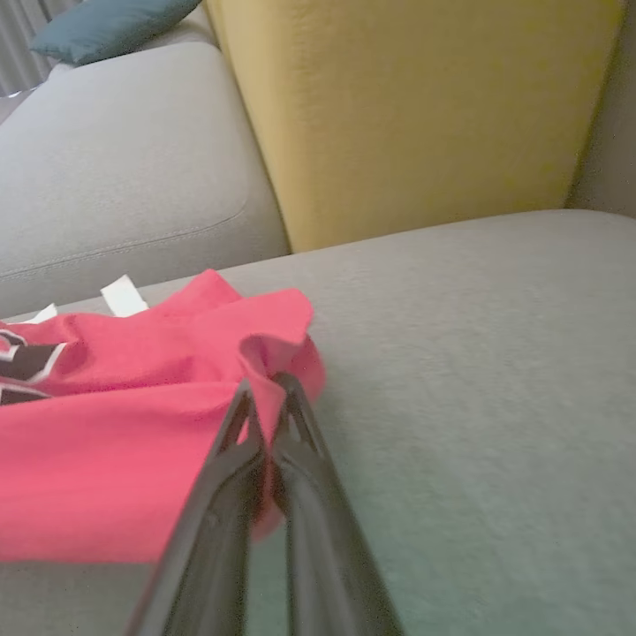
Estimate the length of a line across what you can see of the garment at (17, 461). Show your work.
True size ~ 10.2 cm
Edge pixels: (7, 324), (25, 558)
Size in pixels = sqrt((25 - 7)**2 + (558 - 324)**2) = 235 px
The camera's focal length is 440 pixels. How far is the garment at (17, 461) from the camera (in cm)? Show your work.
Distance from the camera = focal length * true size / size in pixels = 440 * 10.2 / 235 = 19.1 cm
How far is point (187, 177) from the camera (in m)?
0.56
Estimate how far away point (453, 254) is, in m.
0.33
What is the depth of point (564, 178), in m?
0.45
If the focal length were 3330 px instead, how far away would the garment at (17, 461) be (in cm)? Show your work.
Distance from the camera = focal length * true size / size in pixels = 3330 * 10.2 / 235 = 144.5 cm
